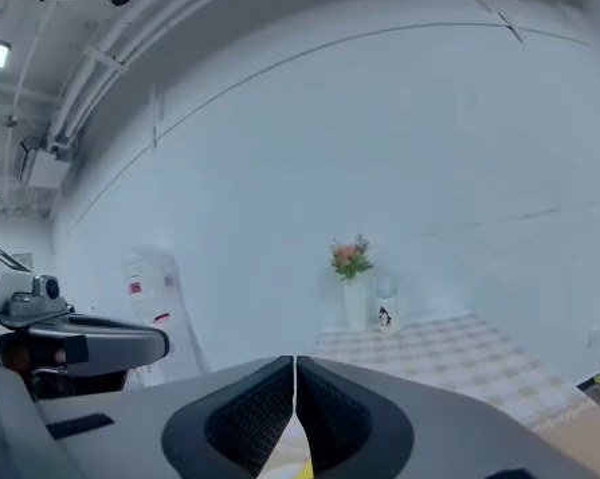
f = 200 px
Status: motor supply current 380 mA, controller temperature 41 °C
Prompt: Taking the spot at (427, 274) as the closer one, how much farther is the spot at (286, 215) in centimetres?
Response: The spot at (286, 215) is 20.2 cm farther back.

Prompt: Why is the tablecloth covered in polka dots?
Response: The tablecloth doesn't have polka dots; it has a checked pattern.

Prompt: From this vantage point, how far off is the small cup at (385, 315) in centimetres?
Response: Its depth is about 65.5 cm.

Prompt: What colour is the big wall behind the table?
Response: White, slightly bluish

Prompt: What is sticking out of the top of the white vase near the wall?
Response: A bunch of flowers

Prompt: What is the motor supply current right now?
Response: The motor supply current is 380 mA.

